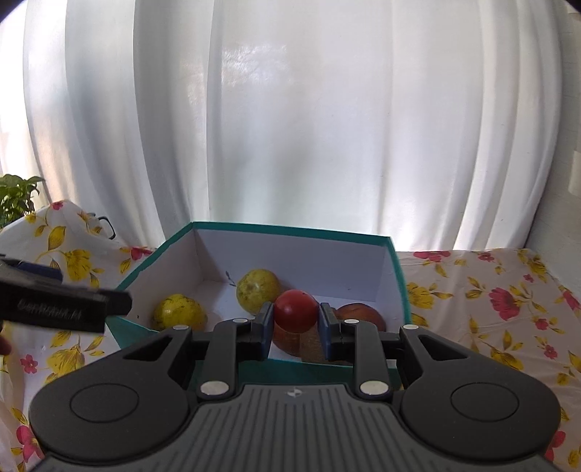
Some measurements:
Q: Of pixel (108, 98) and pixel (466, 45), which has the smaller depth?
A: Pixel (466, 45).
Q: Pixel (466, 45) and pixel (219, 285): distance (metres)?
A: Approx. 0.594 metres.
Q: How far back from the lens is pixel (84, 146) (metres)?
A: Approx. 0.400 metres.
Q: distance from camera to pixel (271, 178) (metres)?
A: Approx. 0.456 metres.
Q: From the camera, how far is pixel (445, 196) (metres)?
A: Approx. 0.452 metres.
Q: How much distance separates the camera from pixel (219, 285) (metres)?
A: Approx. 0.428 metres.
